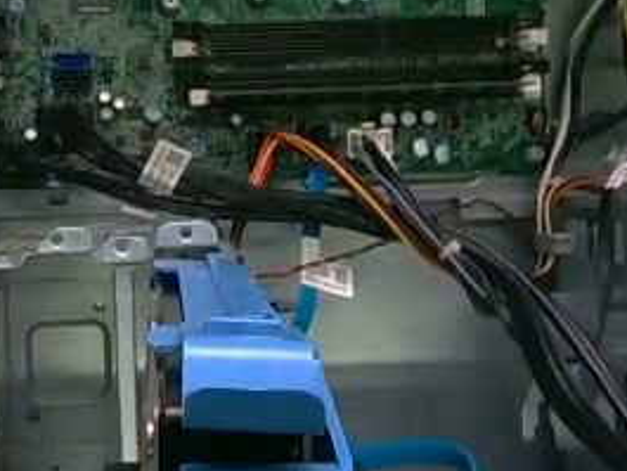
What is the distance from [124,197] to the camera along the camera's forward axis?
34.0 cm

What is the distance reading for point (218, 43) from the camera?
392 millimetres

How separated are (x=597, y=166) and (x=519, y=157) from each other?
3.7 cm

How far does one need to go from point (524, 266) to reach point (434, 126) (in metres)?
0.073

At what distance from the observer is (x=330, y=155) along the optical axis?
14.44 inches

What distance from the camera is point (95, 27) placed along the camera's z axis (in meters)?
0.388

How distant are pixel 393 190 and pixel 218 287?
20.1cm

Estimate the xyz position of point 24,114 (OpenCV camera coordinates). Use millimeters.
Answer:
(-122, -51, 384)

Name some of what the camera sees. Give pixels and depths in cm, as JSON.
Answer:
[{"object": "grey bay floor", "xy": [57, 349], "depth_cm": 40.8}]

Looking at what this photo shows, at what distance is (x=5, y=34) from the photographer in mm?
374

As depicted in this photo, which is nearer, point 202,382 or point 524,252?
point 202,382

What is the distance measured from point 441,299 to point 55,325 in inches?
6.85

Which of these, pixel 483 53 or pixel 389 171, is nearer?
pixel 389 171

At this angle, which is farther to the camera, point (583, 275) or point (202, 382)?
point (583, 275)

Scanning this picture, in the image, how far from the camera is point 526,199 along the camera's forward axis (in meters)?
0.435

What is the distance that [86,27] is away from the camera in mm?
388

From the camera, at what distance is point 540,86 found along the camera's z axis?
16.69 inches

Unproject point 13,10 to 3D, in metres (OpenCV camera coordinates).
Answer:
(-0.127, -0.095, 0.380)
